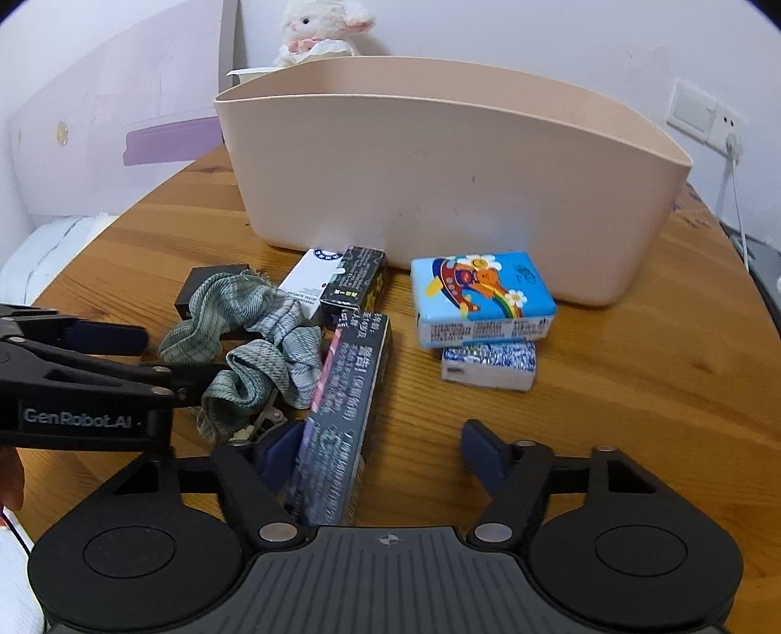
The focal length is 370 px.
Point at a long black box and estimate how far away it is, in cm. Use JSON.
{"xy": [346, 395], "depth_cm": 15.4}
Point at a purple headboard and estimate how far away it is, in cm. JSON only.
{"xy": [113, 142], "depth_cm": 63.7}
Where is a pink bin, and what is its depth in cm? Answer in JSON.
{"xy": [439, 165], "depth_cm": 16.2}
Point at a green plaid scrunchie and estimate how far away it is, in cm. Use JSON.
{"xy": [255, 346], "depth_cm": 15.3}
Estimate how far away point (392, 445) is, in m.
0.164
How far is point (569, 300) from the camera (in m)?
0.216
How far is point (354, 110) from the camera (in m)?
0.147
